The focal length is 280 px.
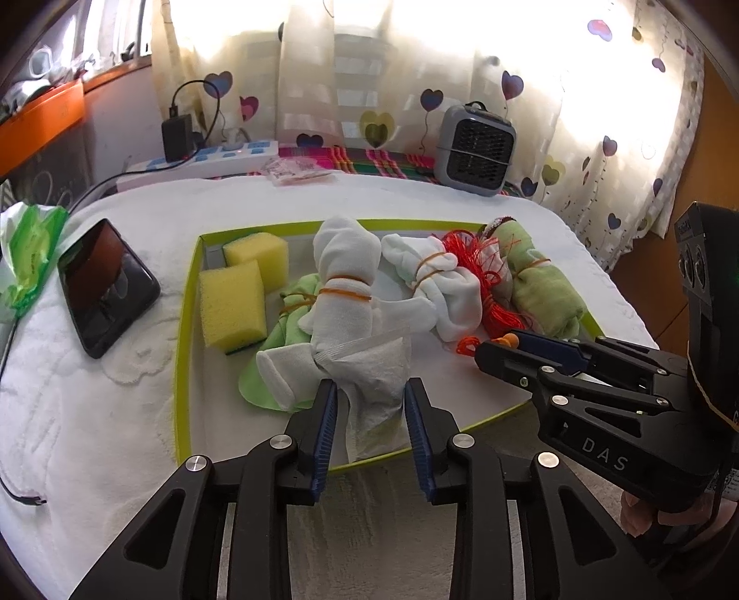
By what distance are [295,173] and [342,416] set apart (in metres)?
0.284

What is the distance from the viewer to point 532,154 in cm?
44.0

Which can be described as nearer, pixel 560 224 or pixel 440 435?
pixel 440 435

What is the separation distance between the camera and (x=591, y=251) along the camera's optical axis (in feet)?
2.253

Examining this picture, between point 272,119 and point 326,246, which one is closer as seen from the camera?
point 326,246

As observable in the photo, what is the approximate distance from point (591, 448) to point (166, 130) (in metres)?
0.492

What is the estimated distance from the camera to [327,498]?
111mm

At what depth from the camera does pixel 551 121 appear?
0.365 m

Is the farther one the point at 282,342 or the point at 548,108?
the point at 548,108

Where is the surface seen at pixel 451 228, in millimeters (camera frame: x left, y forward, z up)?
(-68, 221, 71)

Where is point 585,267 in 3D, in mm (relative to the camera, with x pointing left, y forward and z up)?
(-301, 307, 64)

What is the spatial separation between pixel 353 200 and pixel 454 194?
163 millimetres

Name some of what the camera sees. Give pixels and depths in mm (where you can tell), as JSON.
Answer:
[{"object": "power strip", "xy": [208, 157], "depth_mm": 304}, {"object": "black phone", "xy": [104, 286]}, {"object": "white crumpled pouch", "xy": [374, 365], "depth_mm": 121}, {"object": "green-rimmed tray", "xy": [185, 323], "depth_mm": 120}, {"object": "cable", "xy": [31, 501]}, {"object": "grey heater", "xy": [476, 150], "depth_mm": 337}]

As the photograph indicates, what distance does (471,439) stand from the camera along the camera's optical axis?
0.251 feet

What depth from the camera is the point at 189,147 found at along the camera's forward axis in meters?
0.293

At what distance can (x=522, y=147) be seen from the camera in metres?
0.448

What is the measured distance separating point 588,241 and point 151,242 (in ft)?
3.420

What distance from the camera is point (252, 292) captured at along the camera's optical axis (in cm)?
13.5
